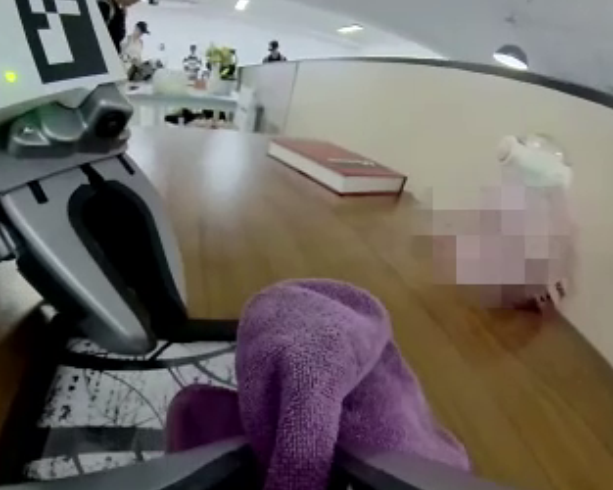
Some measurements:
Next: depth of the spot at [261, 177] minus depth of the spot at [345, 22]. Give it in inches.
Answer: -163.9 in
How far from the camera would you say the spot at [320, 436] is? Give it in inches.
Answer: 2.8 in
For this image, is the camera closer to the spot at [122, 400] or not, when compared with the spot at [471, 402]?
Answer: yes
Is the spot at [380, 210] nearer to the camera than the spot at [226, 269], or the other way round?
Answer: the spot at [226, 269]
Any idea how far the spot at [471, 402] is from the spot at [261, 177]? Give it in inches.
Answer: 16.6 in
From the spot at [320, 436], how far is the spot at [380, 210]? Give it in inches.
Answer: 16.5 in
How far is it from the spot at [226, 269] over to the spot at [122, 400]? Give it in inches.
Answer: 5.5 in
